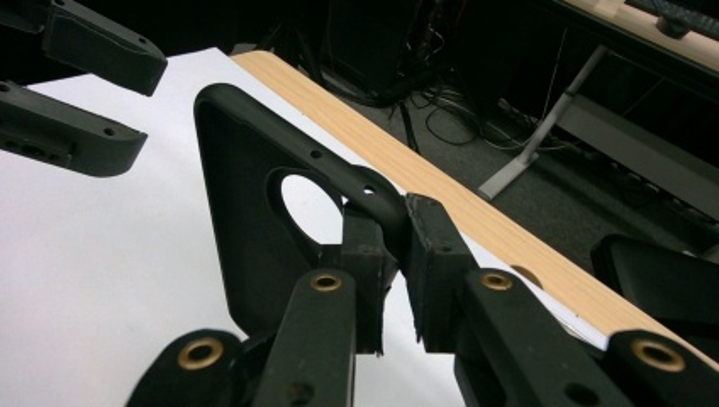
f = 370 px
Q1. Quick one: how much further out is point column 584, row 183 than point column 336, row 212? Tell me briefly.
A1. Around 132 centimeters, I think.

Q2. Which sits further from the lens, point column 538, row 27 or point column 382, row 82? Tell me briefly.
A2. The more distant is point column 382, row 82.

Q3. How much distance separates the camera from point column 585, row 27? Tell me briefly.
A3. The camera is 83 centimeters from point column 585, row 27.

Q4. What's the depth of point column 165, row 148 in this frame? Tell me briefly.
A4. It's 40 centimeters away.

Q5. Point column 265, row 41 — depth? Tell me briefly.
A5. I'd say 145 centimeters.

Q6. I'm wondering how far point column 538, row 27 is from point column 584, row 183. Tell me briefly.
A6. About 77 centimeters.

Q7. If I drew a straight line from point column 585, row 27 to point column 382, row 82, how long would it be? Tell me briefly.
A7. Roughly 94 centimeters in a straight line.

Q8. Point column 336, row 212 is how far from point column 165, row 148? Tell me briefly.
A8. roughly 20 centimeters

